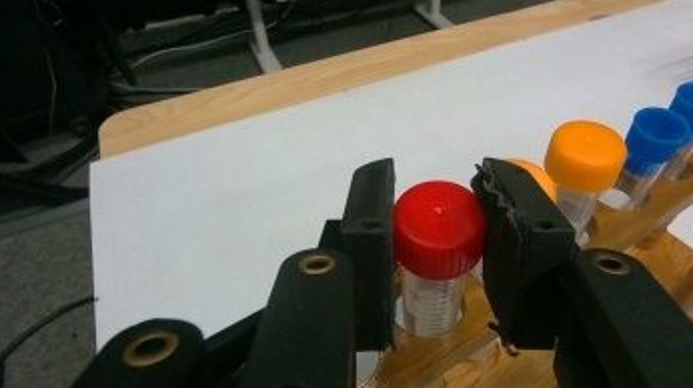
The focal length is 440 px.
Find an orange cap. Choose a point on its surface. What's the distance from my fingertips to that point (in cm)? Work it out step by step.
Where the fingertips would meet: pixel (433, 211), depth ≈ 11.4 cm
Orange cap: pixel (585, 151), depth ≈ 12.1 cm
Forward = object depth - fingertip depth = 12.1 - 11.4 = 0.7 cm
Right of the fingertips ≈ 4.3 cm
Down from the fingertips ≈ -1.6 cm
Straight-line distance = sqrt(forward^2 + right^2 + down^2) = sqrt(0.7^2 + 4.3^2 + (-1.6)^2) = 4.6 cm
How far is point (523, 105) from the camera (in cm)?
36.1
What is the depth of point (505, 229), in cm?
8.0
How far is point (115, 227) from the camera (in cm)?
26.7
